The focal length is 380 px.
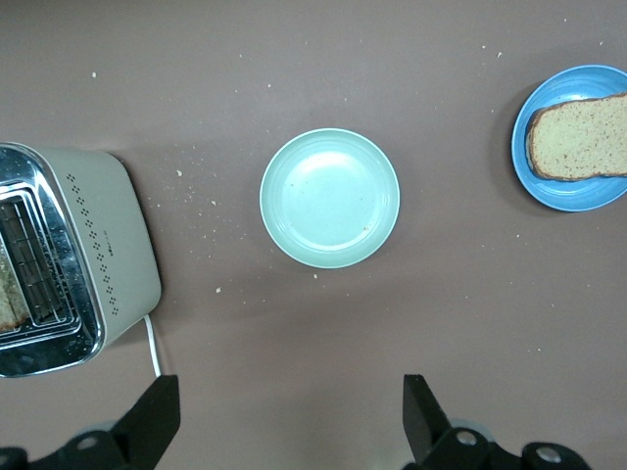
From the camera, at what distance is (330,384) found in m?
0.613

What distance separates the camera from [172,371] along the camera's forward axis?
2.003 ft

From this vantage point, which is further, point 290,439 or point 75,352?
point 290,439

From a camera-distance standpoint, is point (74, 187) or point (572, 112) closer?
point (74, 187)

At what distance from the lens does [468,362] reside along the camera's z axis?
1.986 feet

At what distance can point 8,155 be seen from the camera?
373mm

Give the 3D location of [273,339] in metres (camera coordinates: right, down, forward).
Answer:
(-0.068, 0.158, 0.600)

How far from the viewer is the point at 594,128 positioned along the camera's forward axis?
523mm

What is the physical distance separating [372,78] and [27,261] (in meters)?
0.478

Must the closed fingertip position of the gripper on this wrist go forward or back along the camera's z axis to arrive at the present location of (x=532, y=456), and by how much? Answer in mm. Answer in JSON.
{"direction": "back", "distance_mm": 69}

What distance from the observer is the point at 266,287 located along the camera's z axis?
1.921 feet

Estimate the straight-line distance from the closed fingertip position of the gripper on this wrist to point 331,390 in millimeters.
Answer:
487

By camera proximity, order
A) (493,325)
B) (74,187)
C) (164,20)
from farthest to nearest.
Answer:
(493,325) > (164,20) > (74,187)

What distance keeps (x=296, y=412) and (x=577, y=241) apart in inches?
20.34

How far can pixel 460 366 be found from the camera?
1.990 ft

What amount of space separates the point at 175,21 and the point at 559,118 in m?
0.549

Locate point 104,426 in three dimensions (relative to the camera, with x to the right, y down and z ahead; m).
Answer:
(-0.355, 0.313, 0.628)

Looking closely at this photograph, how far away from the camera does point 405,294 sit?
0.586 m

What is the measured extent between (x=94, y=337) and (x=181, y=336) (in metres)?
0.195

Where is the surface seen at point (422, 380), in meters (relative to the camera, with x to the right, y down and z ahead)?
(0.040, 0.054, 0.144)

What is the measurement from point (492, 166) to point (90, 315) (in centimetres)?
55.6

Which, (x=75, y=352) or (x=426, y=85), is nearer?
(x=75, y=352)

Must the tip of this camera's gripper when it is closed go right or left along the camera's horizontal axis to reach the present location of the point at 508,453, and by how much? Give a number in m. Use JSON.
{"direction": "right", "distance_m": 0.064}

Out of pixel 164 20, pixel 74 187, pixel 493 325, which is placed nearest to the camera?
pixel 74 187

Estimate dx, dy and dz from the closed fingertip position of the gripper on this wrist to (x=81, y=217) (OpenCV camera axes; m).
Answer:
(-0.247, -0.086, 0.248)

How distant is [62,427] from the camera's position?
2.063 feet

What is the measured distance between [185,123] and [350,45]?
0.257 m
